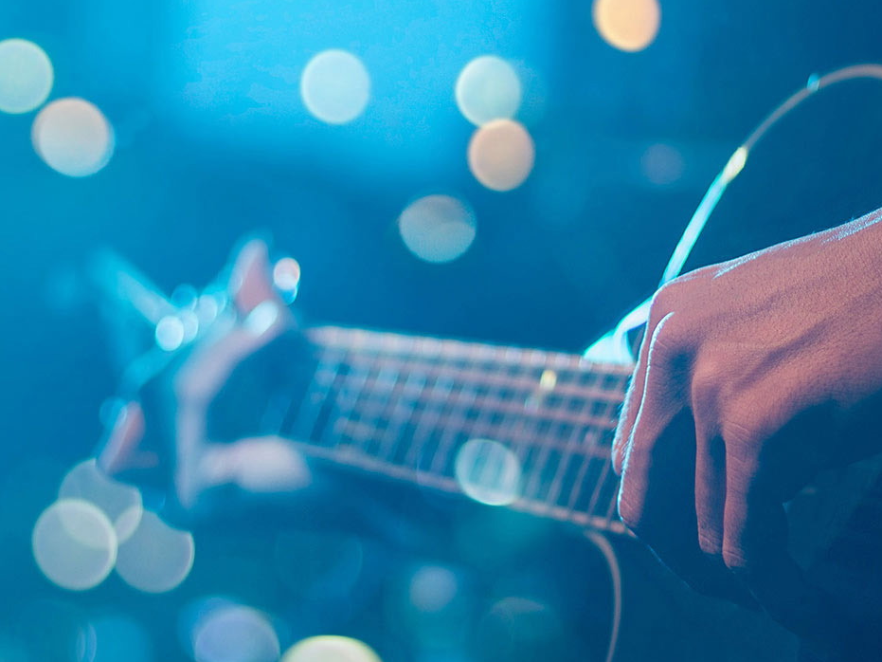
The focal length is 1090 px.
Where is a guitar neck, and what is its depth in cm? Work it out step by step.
Position in the image: (463, 419)
Endpoints: (298, 391), (607, 449)
Size in the image = sqrt((607 - 298)^2 + (449 - 391)^2) = 314 px
Real size ≈ 16.0 cm
Depth = focal length * real size / size in the image = 1090 * 16.0 / 314 = 55.5 cm
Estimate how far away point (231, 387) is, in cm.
68.0
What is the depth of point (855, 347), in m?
0.302
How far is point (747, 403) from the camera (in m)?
0.318
